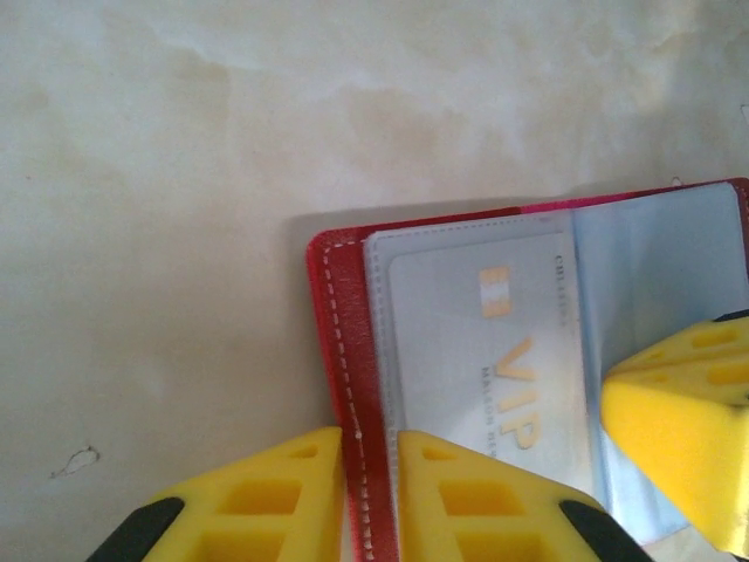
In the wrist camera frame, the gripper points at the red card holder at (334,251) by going up.
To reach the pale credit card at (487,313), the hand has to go right.
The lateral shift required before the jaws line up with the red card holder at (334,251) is 0.7 cm left.
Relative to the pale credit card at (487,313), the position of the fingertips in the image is lower.
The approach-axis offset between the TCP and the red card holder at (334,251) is 1.5 cm.
